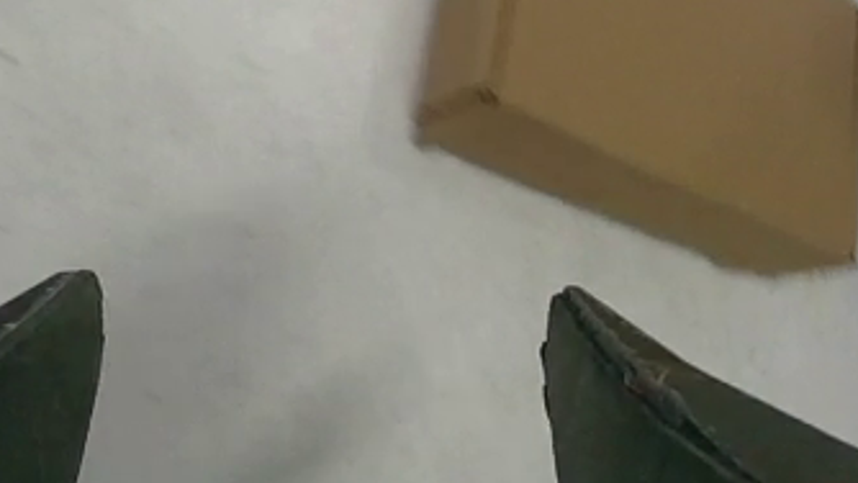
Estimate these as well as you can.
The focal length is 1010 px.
The lateral move that lines the hand up with the brown cardboard paper box at (640, 62) is 73 mm to the right.
Moving straight along its axis, the tool tip reaches the level of the brown cardboard paper box at (640, 62) after 96 mm.
